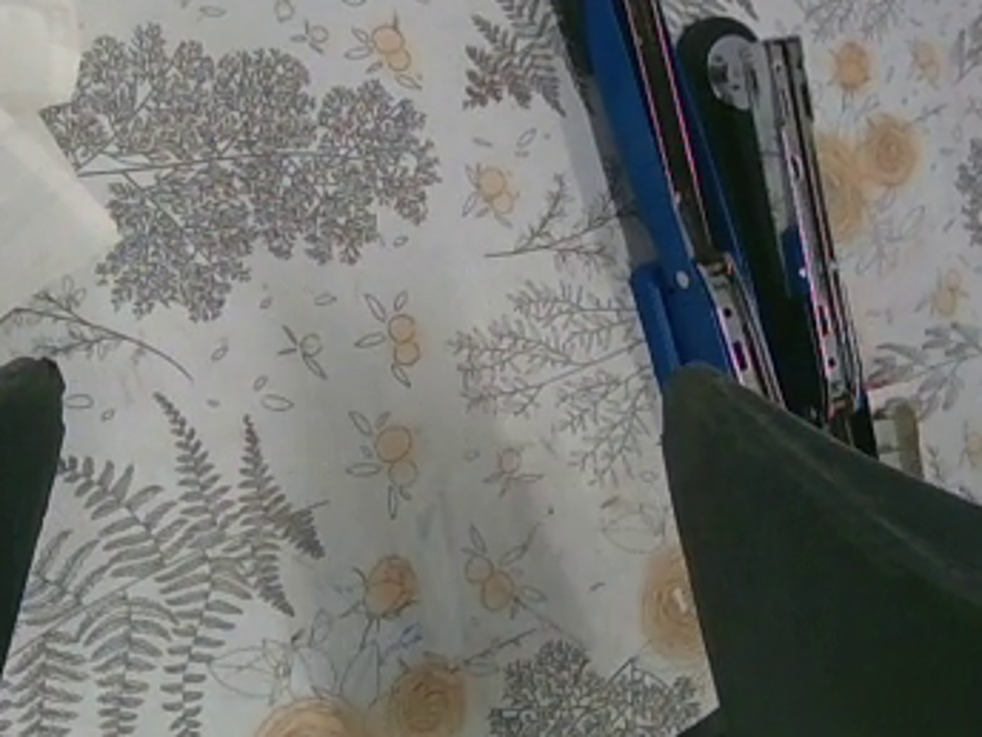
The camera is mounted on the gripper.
What is the current distance between the fingertips and the metal channel seen at (786, 207) (centimeters)?
Answer:
28.9
